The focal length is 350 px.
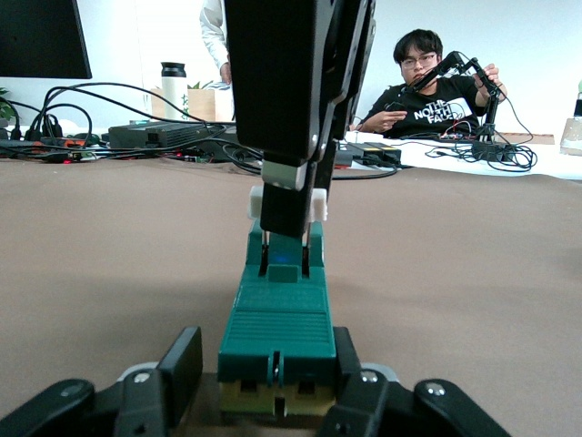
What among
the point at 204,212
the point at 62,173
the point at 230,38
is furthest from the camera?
the point at 62,173

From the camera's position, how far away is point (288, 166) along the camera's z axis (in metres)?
0.144

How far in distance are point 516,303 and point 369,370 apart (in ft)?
0.509

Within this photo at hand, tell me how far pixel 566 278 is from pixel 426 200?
20.5 centimetres

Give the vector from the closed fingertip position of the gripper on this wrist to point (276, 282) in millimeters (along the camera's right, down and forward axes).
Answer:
(2, -33, 9)

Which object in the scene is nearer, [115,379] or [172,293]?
[115,379]

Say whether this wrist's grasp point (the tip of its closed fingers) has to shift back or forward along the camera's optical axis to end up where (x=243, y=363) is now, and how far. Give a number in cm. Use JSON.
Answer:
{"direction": "back", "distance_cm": 3.7}

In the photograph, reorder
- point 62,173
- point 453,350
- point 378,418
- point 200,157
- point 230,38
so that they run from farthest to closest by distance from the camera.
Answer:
point 200,157
point 62,173
point 453,350
point 230,38
point 378,418

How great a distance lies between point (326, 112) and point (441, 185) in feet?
1.453

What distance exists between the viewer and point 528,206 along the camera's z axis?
435 millimetres

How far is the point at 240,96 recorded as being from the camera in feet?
0.439

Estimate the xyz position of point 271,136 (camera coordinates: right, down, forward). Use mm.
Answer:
(-9, -34, 137)

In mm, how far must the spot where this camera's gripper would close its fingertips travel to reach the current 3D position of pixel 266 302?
28

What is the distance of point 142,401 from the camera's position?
0.098 metres

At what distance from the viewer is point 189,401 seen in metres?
0.140

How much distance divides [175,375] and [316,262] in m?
0.090

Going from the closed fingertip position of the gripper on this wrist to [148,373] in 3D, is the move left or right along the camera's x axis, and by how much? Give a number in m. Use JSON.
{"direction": "left", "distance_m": 0.037}

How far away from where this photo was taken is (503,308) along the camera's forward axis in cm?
21.3

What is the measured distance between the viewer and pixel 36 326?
0.602ft

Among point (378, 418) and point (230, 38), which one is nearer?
point (378, 418)

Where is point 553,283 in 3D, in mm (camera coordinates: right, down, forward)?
(182, 43, 245)

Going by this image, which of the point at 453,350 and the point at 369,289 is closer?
the point at 453,350

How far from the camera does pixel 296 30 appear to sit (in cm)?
11.6

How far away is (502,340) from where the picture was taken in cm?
18.4

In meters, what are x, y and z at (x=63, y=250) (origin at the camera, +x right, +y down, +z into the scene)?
(-0.180, 0.022, 0.272)

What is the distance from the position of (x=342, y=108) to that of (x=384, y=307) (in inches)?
4.62

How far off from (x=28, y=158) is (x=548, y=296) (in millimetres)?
778
